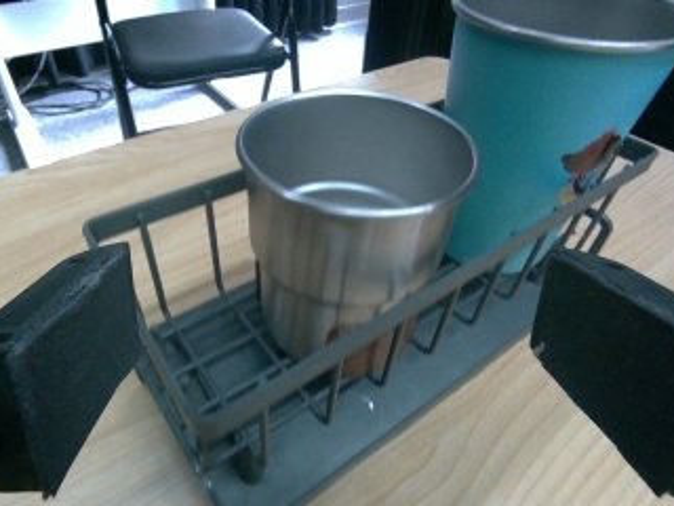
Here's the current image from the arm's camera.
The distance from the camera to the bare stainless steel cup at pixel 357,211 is 12.3 centimetres.
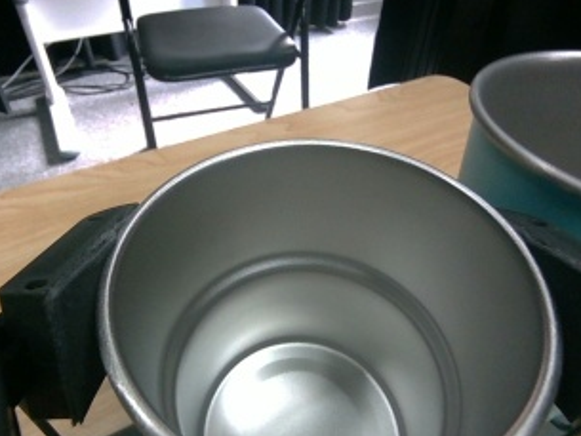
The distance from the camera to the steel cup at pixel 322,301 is 10.7 centimetres.
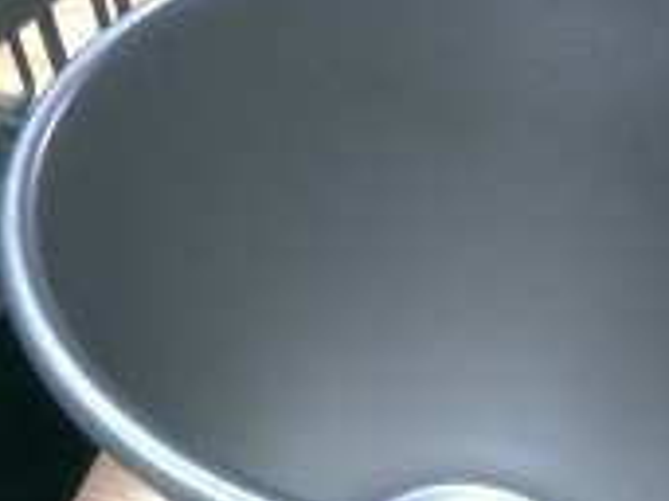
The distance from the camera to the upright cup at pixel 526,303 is 13.2 centimetres.
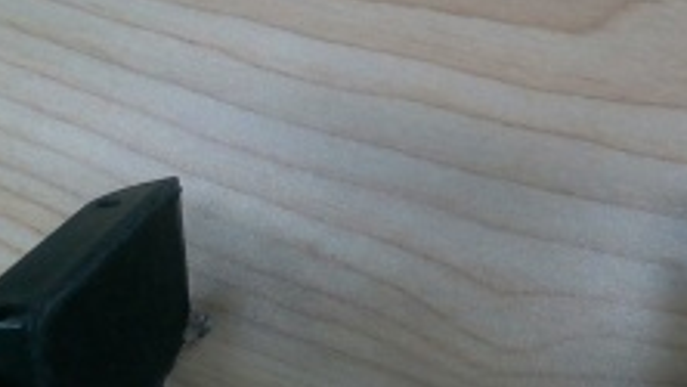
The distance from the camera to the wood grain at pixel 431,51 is 12.3 centimetres.
